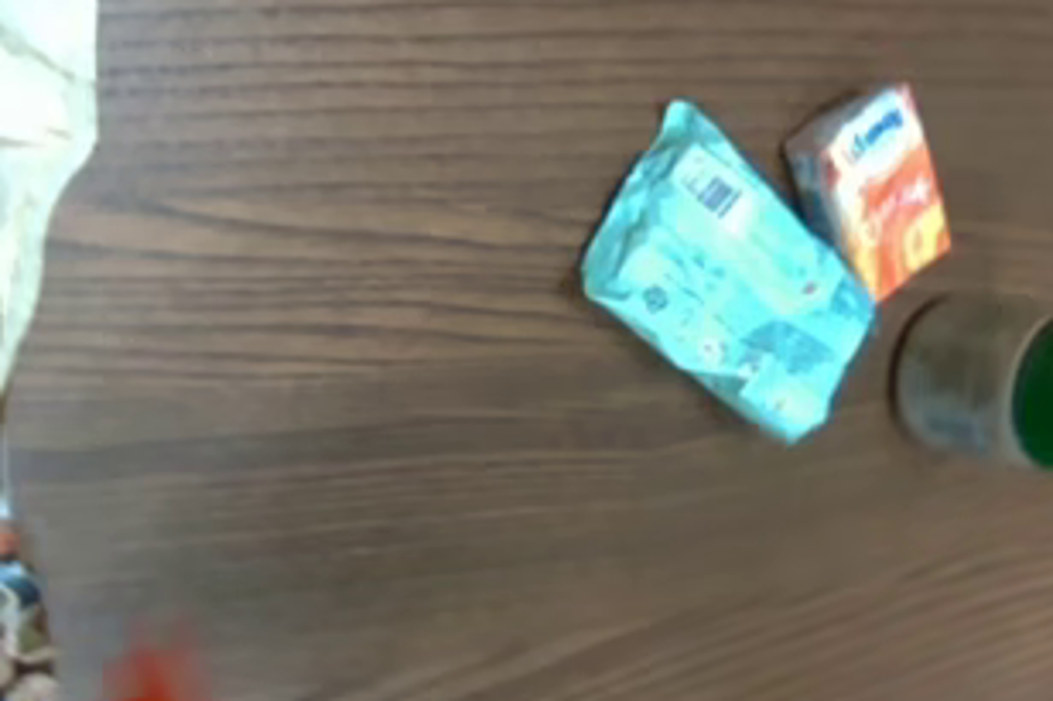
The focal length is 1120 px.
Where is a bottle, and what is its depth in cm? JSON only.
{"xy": [1027, 384], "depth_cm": 44.4}
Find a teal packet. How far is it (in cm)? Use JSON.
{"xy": [740, 295], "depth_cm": 41.5}
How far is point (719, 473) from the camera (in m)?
0.46
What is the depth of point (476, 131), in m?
0.37
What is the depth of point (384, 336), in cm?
37.0
